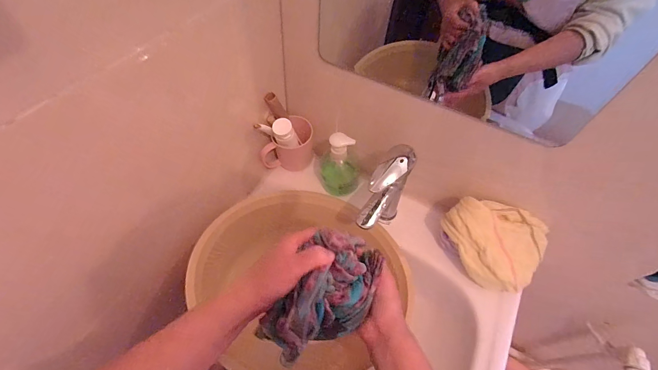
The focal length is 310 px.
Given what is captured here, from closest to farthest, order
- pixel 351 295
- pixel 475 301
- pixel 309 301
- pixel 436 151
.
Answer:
pixel 309 301, pixel 351 295, pixel 475 301, pixel 436 151

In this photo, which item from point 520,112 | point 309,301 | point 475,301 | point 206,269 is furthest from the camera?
point 520,112

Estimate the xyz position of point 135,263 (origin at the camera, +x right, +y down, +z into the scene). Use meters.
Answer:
(-0.298, 0.121, 0.472)

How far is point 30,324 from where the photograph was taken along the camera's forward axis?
0.36 metres

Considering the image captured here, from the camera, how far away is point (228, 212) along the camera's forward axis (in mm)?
567

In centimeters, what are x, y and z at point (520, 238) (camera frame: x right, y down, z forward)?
(33.9, 9.5, 54.1)

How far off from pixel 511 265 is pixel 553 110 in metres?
0.55

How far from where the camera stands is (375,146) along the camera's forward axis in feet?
2.08

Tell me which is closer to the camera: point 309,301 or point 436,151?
point 309,301

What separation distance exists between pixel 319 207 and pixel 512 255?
0.37m

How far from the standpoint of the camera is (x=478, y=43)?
0.65 meters

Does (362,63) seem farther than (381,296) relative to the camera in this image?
Yes

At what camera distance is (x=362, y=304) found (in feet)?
1.23

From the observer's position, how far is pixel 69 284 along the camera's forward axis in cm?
38.4

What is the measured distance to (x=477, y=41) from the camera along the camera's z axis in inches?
25.28

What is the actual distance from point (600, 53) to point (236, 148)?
772 mm

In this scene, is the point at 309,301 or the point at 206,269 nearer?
the point at 309,301

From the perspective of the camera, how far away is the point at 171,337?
27.8cm

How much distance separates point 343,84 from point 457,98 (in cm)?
28.4

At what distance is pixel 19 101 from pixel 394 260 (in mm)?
537

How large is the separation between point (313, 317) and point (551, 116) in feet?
2.95

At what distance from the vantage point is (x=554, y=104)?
0.84 metres

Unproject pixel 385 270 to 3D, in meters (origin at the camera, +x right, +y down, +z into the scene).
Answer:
(0.074, 0.112, 0.403)
